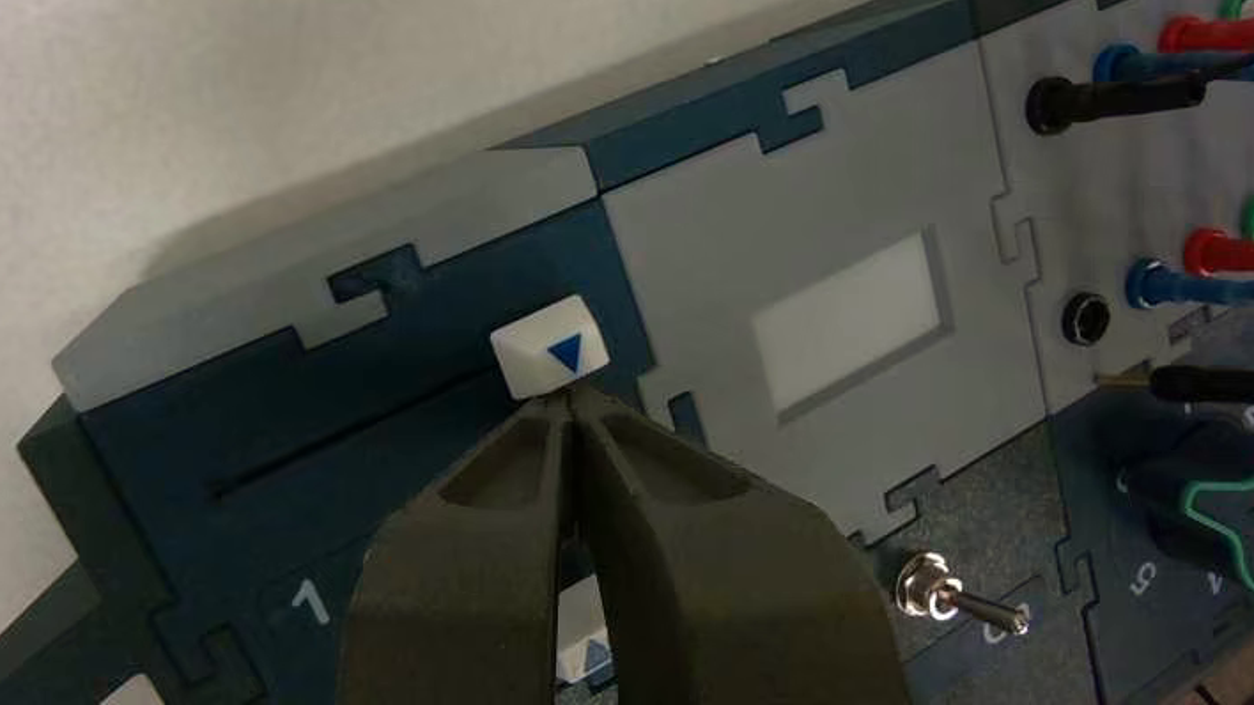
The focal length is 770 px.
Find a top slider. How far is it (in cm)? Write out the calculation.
Location: (549, 356)
Opposite edges: (501, 369), (599, 328)
Apparent span = √((599 - 501)² + (369 - 328)²) = 106 px
Actual span ≈ 1.9 cm
Distance from the camera = focal length · actual span / apparent span = 770 · 1.9 / 106 = 13.8 cm
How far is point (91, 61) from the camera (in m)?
0.193
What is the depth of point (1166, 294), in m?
0.194
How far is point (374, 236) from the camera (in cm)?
13.6
